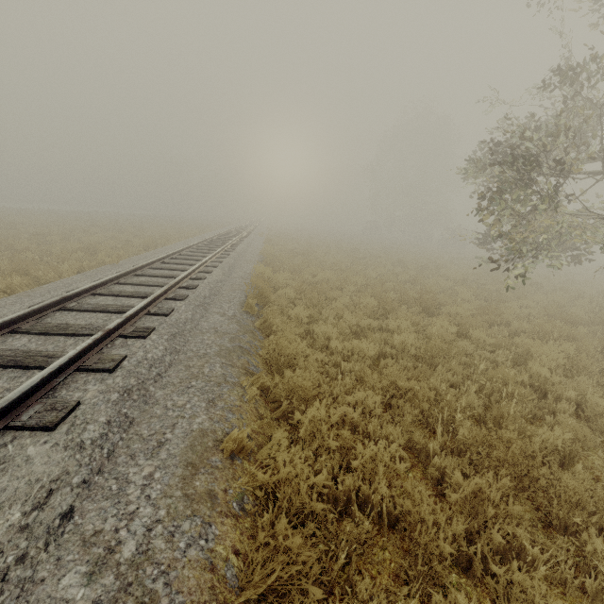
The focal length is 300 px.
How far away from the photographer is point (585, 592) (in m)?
2.60

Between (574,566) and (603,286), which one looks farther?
(603,286)

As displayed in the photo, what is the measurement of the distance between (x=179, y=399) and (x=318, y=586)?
7.87ft

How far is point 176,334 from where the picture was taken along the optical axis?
5.32 meters

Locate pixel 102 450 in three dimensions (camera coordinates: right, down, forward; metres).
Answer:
(-1.87, 1.39, 2.82)

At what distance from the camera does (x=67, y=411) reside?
10.0 ft

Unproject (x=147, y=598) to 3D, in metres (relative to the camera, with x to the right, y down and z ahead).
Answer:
(-0.96, 1.84, 1.87)

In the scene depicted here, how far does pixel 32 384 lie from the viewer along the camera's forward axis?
313 cm

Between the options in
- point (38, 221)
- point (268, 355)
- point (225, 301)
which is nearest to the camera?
point (268, 355)

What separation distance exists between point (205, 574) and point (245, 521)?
0.59 meters

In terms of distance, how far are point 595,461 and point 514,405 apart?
1.14 m

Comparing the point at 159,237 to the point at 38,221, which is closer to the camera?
the point at 159,237

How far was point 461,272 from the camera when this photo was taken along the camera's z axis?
17.4m

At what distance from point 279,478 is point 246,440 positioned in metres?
0.57

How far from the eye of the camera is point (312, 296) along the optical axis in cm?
963

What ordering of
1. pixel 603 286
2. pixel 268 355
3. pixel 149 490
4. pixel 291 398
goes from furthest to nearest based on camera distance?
1. pixel 603 286
2. pixel 268 355
3. pixel 291 398
4. pixel 149 490

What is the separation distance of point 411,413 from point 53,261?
13814 millimetres

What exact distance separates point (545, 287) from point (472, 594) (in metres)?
17.8

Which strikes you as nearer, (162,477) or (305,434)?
(162,477)

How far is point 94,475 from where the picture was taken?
8.54 ft

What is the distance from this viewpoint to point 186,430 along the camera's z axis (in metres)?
3.25

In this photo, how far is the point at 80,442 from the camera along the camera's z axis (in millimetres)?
2801
